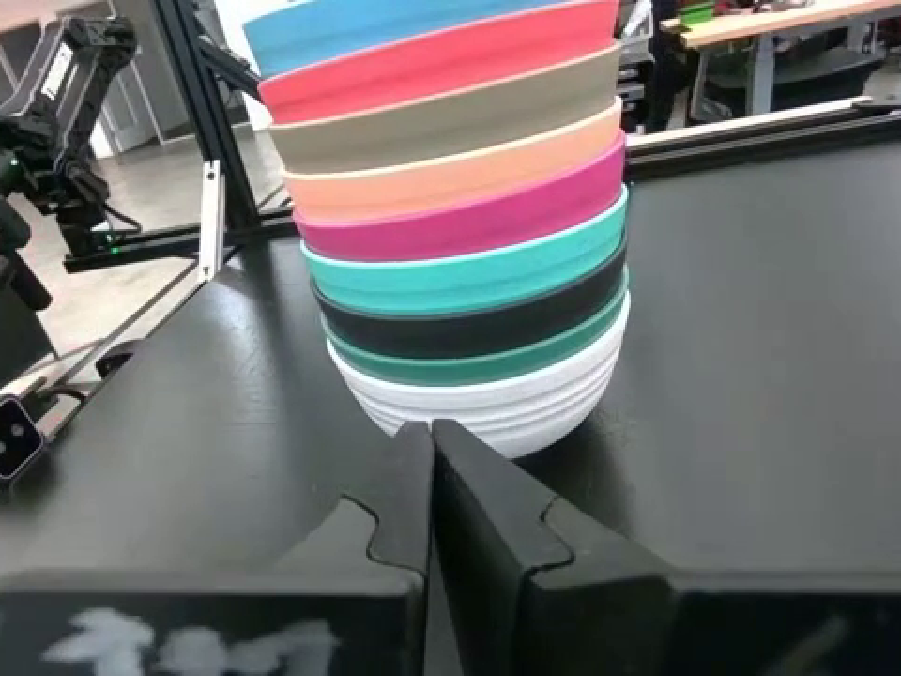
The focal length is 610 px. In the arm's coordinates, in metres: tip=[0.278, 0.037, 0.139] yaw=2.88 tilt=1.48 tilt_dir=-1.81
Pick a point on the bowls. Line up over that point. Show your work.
Bowls: at (458, 245)
Spot straight below the gripper: below the picture
Offset right in the picture ~ 0.021 m
Offset up in the picture ~ 0.125 m
Picture right, in the arm's axes = (cos(yaw), sin(yaw)) = (cos(2.88), sin(2.88)) = (-0.966, 0.259)
Picture up, in the arm's axes = (-sin(yaw), cos(yaw)) = (-0.259, -0.966)
Move = offset right * picture right + offset up * picture up = 0.021 * (-0.966, 0.259) + 0.125 * (-0.259, -0.966) = (-0.053, -0.115) m
Goal = tip + move = (0.278, 0.037) + (-0.053, -0.115) = (0.225, -0.078) m
Length of the move = sqrt((-0.053)**2 + (-0.115)**2) = 0.127 m
Lined up before moving (within 0.02 m)? 0.127 >= 0.02, so no
